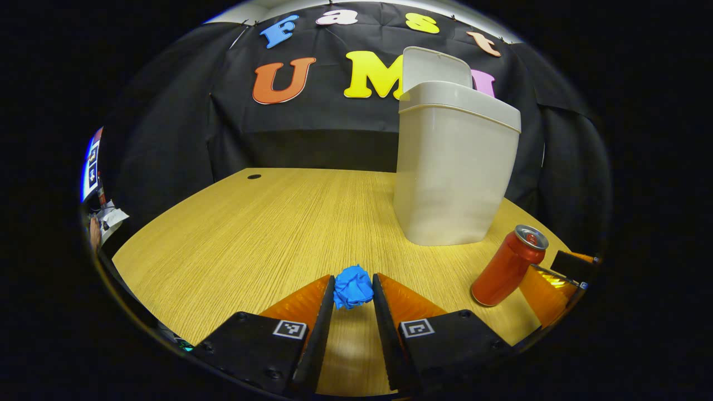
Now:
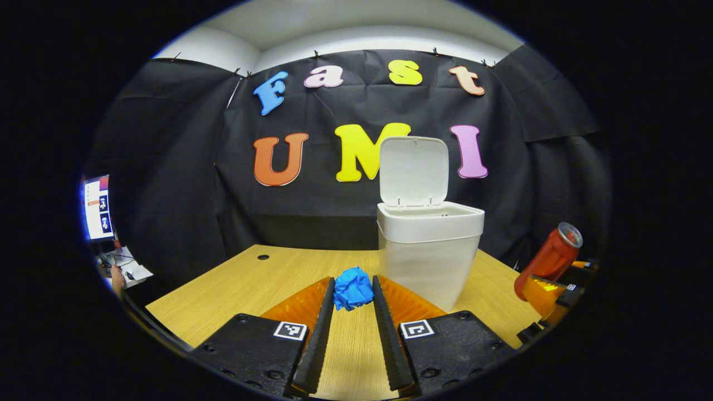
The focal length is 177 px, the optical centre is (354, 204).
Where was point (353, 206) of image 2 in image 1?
[361, 120]
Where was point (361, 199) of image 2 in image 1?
[370, 115]
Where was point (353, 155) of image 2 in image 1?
[365, 75]
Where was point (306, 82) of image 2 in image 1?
[318, 21]
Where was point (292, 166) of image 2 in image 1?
[296, 84]
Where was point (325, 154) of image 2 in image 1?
[333, 74]
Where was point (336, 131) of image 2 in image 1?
[347, 55]
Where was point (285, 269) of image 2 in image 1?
[278, 185]
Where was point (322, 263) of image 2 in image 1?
[322, 179]
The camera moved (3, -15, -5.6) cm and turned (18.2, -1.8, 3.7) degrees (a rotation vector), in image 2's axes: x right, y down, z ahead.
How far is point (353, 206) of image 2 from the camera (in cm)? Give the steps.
Match in image 1: (361, 120)
Lens distortion: too large to triangulate
Depth by eye ≈ 76.3 cm
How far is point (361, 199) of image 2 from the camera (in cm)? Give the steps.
Match in image 1: (370, 115)
Lens distortion: too large to triangulate
Depth by eye ≈ 75.9 cm
